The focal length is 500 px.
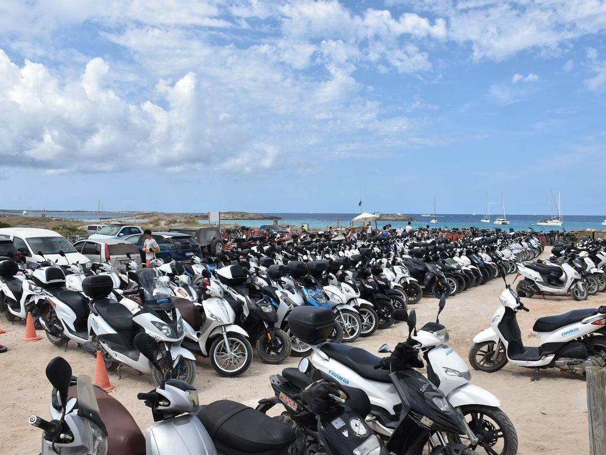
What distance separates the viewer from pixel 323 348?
3.99m

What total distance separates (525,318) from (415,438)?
22.7ft

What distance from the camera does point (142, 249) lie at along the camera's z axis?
13.0 metres

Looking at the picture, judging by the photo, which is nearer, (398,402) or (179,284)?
(398,402)

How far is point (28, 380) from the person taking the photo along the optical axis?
5.94 metres

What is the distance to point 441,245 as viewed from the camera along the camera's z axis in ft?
43.1

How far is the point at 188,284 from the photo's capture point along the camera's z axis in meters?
7.22

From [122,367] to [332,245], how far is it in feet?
30.1

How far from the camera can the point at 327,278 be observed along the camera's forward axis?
28.9 feet

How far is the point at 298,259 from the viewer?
39.0 feet

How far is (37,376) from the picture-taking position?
608cm

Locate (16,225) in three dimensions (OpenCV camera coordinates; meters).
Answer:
(-24.07, -0.16, 41.86)

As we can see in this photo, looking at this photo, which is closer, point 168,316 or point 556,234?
point 168,316

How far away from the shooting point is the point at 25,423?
4763mm

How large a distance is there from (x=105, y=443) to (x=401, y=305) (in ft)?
25.3

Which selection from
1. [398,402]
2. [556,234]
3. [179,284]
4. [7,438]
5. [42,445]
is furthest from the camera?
[556,234]

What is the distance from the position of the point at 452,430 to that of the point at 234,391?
2.97m

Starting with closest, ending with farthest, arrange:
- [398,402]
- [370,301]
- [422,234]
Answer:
[398,402], [370,301], [422,234]

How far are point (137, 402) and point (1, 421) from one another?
124 centimetres

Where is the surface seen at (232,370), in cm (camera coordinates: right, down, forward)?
(-86, 173, 603)

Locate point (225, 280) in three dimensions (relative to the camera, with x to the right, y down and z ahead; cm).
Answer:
(-108, 73, 691)

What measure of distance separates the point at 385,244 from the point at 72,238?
1550 cm

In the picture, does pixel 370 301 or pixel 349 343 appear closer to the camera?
pixel 349 343
